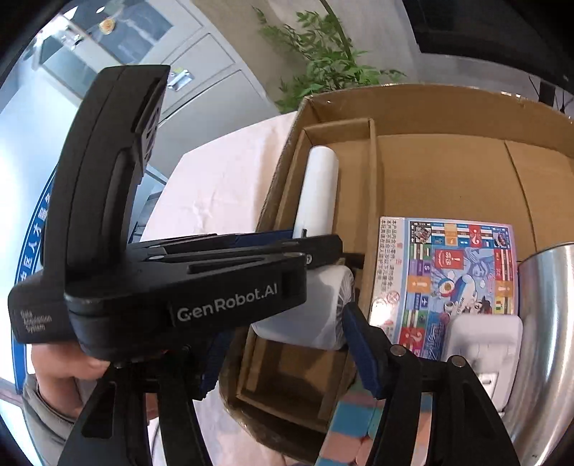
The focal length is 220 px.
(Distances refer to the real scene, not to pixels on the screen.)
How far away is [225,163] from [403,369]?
1.491ft

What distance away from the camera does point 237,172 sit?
38.3 centimetres

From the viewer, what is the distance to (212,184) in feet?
1.344

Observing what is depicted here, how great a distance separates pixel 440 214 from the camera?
15.9cm

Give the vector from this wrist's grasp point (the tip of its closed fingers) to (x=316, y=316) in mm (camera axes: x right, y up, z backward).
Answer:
(14, 1, 21)

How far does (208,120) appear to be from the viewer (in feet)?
2.044

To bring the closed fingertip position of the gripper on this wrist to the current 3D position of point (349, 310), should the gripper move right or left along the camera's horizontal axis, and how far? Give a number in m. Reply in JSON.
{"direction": "right", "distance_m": 0.030}

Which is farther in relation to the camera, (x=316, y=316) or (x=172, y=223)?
(x=172, y=223)

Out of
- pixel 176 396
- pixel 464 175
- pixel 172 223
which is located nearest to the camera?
pixel 176 396

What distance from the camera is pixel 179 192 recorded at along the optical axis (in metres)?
0.483

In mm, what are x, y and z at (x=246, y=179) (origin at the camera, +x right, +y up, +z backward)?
(-68, 114, -357)

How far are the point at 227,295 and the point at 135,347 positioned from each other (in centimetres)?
3.2

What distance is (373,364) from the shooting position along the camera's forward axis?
0.232 ft

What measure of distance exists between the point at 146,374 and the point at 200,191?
0.417 meters

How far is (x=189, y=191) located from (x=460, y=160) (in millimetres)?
491

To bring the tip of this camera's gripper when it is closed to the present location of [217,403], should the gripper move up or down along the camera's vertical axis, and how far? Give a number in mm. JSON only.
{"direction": "down", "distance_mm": 149}

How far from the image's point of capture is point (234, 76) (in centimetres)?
45.4

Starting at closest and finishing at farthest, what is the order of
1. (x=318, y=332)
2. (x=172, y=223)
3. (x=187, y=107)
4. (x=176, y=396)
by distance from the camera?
(x=176, y=396)
(x=318, y=332)
(x=172, y=223)
(x=187, y=107)

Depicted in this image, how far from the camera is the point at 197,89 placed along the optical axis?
504 mm

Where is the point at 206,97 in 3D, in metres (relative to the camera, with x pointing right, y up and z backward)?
(-0.247, 0.459, -0.532)

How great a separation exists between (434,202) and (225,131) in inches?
27.34

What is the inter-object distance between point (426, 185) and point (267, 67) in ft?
1.735

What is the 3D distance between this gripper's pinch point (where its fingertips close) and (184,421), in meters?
0.094

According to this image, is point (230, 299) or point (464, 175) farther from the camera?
point (464, 175)

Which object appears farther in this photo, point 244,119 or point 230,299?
point 244,119

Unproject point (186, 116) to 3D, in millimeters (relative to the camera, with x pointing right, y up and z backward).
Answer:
(-350, 455, -615)

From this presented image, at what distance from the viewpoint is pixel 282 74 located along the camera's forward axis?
49.5 cm
